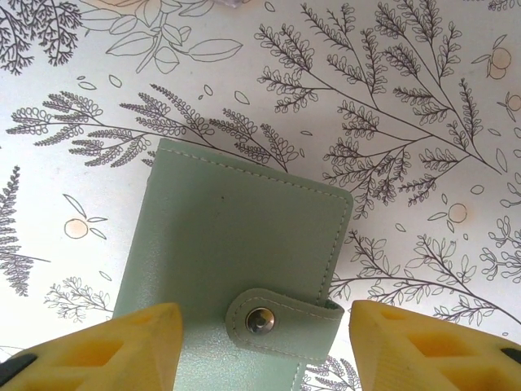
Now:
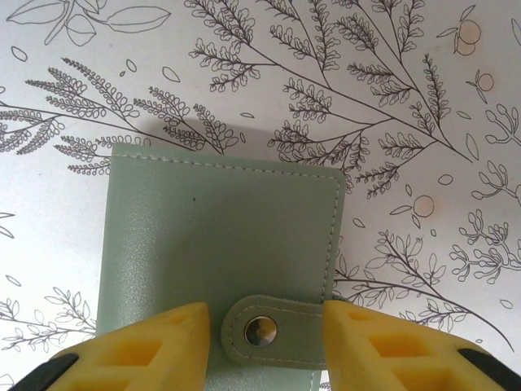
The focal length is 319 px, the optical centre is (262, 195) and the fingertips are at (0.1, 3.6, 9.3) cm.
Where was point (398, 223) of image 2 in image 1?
[435, 228]
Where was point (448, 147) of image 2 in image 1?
[480, 161]
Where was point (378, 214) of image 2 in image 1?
[417, 220]
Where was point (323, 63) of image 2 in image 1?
[372, 87]
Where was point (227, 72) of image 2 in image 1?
[290, 96]
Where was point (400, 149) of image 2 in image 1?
[437, 162]
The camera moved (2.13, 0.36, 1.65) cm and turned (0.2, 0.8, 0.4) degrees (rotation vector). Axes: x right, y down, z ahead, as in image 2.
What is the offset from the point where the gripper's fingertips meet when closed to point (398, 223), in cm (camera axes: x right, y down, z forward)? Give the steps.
Same point in image 1: (435, 228)
Lens distortion: small
Corrected for the turn = (435, 228) rotated by (-0.2, -0.8, -0.4) degrees = (430, 228)
Disparity in x = 430 - 398 = 32 px
Pixels from centre = 430 - 262 = 168 px
Depth = (focal length * move right - pixels from centre * move ahead) / disparity = (319 * 2.13 - 168 * 1.65) / 32 = (679.47 - 277.2) / 32 = 402.27 / 32 = 12.6 cm
Right of the camera = (x - centre x) * depth / focal length = (398 - 262) * 12.6 / 319 = 5.4 cm
Down from the camera = (y - centre y) * depth / focal length = (223 - 195) * 12.6 / 319 = 1.1 cm
Offset = (right, down, depth) - fingertips = (5.4, 1.1, 12.6) - (0.1, 3.6, 9.3) = (5.3, -2.5, 3.3) cm
Between the fingers? no
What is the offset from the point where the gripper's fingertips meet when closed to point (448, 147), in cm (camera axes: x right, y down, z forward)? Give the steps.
Same point in image 1: (480, 161)
Lens distortion: small
Corrected for the turn = (480, 161) rotated by (-0.2, -0.8, -0.4) degrees = (473, 161)
Disparity in x = 473 - 448 = 25 px
Pixels from centre = 473 - 262 = 211 px
Depth = (focal length * move right - pixels from centre * move ahead) / disparity = (319 * 2.13 - 211 * 1.65) / 25 = (679.47 - 348.15) / 25 = 331.32 / 25 = 13.3 cm
Right of the camera = (x - centre x) * depth / focal length = (448 - 262) * 13.3 / 319 = 7.8 cm
Down from the camera = (y - centre y) * depth / focal length = (147 - 195) * 13.3 / 319 = -2.0 cm
Offset = (right, down, depth) - fingertips = (7.8, -2.0, 13.3) - (0.1, 3.6, 9.3) = (7.7, -5.6, 4.0) cm
Between the fingers? no
